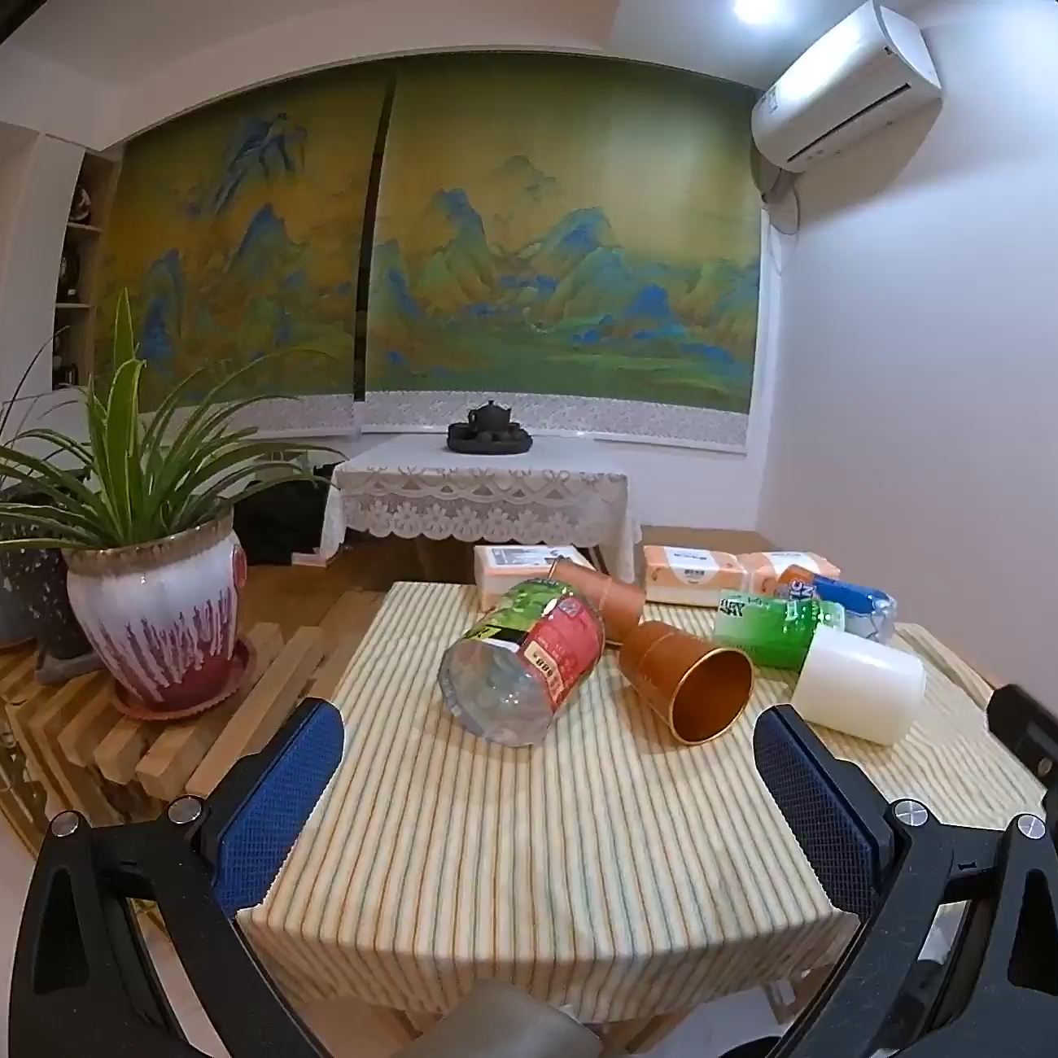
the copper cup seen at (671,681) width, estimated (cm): 6.0
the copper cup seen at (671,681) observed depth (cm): 30.6
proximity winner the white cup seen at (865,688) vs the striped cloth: striped cloth
